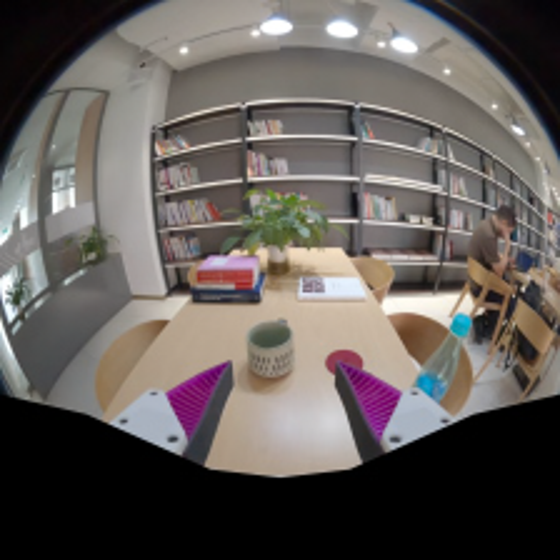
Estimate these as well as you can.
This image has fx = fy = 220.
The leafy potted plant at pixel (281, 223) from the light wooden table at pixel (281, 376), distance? about 53.2 cm
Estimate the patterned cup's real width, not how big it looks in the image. about 8.6 cm
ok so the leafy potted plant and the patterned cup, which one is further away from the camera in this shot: the leafy potted plant
